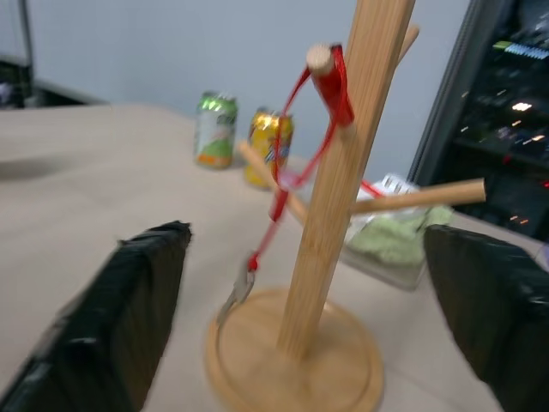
Input: In this image, which is closer: pixel (426,254) or the tall light-wood tree stand seen at (344,224)?
A) pixel (426,254)
B) the tall light-wood tree stand seen at (344,224)
Output: A
Input: In this image, which is closer: pixel (435,235) or pixel (150,342)?
A) pixel (435,235)
B) pixel (150,342)
Output: B
Input: In this image, which is closer: pixel (294,340) or pixel (492,321)?
A) pixel (294,340)
B) pixel (492,321)
Output: B
Input: In this image, which is closer: pixel (491,369) or pixel (317,340)?
A) pixel (491,369)
B) pixel (317,340)
Output: A
